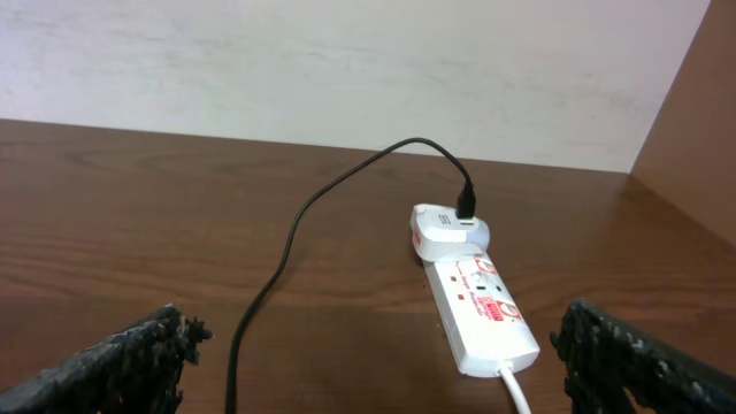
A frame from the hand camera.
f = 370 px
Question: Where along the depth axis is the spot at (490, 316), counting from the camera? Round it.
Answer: about 30 cm

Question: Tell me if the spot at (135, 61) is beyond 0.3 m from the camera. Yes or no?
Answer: yes

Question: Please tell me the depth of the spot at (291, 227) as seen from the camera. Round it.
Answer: about 39 cm

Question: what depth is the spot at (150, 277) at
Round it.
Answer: about 32 cm

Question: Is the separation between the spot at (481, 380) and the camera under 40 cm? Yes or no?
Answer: yes

